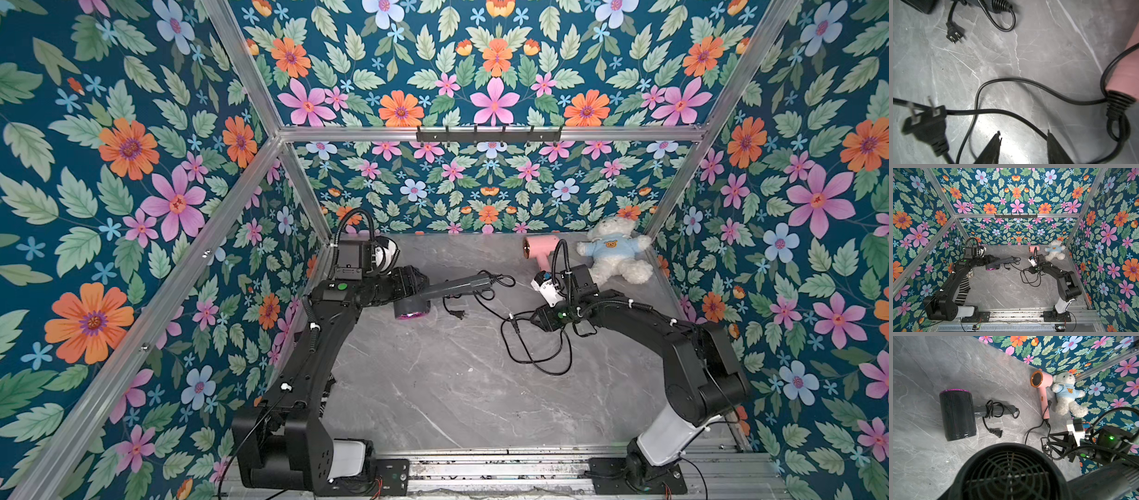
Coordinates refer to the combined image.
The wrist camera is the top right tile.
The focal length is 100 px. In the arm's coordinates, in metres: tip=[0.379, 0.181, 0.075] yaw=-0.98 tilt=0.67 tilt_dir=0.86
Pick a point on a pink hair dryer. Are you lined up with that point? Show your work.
Pink hair dryer: at (1134, 71)
Going straight down, the gripper lands at: (1028, 125)
Error right in the picture ≈ 0.120 m
Error up in the picture ≈ 0.064 m
Picture right, in the arm's axes = (cos(yaw), sin(yaw)) = (cos(-0.98), sin(-0.98)) = (0.557, -0.830)
Picture up, in the arm's axes = (-sin(yaw), cos(yaw)) = (0.830, 0.557)
Move = error right × picture right + error up × picture up = 0.120 × (0.557, -0.830) + 0.064 × (0.830, 0.557) = (0.120, -0.064) m
Target = tip + move = (0.379, 0.181) + (0.120, -0.064) = (0.499, 0.117) m
Length of the move = √(0.120² + (-0.064)²) = 0.136 m
Lined up (within 0.02 m)? 0.136 ≥ 0.02, so no
